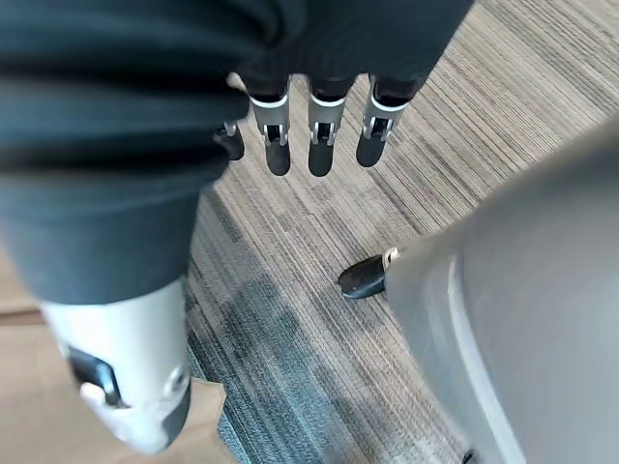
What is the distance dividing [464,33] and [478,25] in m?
0.029

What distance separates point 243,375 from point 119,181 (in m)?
0.570

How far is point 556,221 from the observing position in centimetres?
9.5

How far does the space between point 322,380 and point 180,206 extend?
534 millimetres

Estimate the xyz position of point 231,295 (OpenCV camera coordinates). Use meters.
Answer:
(-0.139, 0.104, 0.579)

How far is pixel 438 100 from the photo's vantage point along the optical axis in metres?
0.553

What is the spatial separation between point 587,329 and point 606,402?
0.070 feet

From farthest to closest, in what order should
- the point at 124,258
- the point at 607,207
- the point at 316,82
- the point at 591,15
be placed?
the point at 591,15
the point at 316,82
the point at 607,207
the point at 124,258

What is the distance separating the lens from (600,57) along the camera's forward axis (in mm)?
500

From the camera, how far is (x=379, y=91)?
114mm

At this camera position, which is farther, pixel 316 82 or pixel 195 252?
pixel 195 252

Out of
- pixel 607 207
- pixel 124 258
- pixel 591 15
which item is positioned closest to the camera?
pixel 124 258

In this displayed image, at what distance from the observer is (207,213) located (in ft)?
2.024

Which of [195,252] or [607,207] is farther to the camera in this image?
[195,252]

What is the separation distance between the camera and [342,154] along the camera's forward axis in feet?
1.903

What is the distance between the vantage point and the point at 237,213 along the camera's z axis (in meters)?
0.605

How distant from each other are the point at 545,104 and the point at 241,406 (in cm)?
77.4

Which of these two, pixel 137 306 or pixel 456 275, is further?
pixel 456 275

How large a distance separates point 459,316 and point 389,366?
437 mm

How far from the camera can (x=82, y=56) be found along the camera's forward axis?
4.2cm

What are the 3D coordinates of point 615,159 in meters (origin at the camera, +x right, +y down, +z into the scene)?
(0.095, -0.025, 0.086)

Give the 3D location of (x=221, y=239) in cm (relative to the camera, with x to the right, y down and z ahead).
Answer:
(-16.4, -0.8, 60.2)

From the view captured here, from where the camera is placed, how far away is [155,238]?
6.2cm
